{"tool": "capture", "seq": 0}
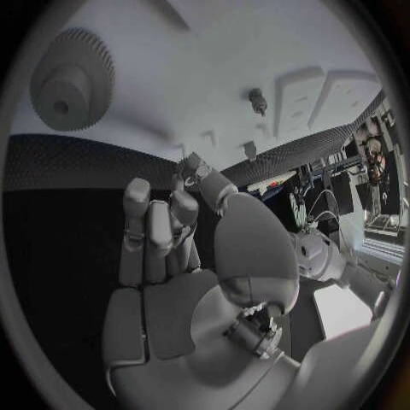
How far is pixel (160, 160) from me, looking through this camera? 6.8 in
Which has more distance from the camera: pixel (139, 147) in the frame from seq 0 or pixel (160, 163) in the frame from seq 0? Pixel (160, 163) in the frame from seq 0
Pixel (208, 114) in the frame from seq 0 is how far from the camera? 4.1 in
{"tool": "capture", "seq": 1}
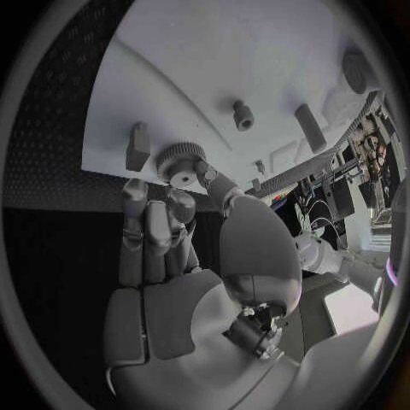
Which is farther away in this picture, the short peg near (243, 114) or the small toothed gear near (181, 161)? The small toothed gear
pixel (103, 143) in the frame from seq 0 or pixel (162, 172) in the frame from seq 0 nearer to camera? Pixel (103, 143) in the frame from seq 0
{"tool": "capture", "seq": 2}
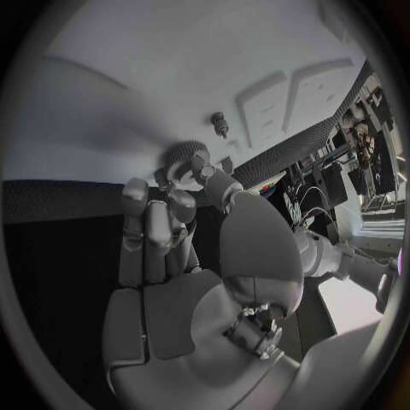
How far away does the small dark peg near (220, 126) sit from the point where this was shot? 3.8 in
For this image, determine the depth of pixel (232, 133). 5.3 in
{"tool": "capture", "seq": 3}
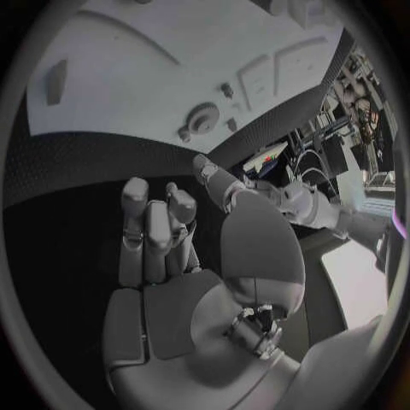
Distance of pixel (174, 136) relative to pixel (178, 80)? 4.1 in
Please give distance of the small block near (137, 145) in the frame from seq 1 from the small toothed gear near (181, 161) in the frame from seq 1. 2.1 in
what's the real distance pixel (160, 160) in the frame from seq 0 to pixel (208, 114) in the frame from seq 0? 4.0 in
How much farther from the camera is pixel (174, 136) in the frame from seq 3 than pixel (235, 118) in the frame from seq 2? 3.7 in
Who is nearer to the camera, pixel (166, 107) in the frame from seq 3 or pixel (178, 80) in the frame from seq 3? Pixel (178, 80) in the frame from seq 3
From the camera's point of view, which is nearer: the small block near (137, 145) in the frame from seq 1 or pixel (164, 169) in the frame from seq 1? The small block near (137, 145) in the frame from seq 1
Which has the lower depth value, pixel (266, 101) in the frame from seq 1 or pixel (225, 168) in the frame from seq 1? Pixel (266, 101) in the frame from seq 1
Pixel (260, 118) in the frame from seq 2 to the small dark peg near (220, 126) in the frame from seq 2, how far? 2.3 in
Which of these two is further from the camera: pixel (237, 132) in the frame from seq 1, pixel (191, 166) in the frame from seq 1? Pixel (191, 166) in the frame from seq 1
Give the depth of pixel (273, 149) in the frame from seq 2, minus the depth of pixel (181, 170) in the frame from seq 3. -6.6 in
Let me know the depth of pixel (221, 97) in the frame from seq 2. 3.2 in
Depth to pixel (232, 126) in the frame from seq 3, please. 8.7 in
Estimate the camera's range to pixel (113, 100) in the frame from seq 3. 3.3 in
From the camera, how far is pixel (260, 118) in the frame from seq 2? 4.3 in
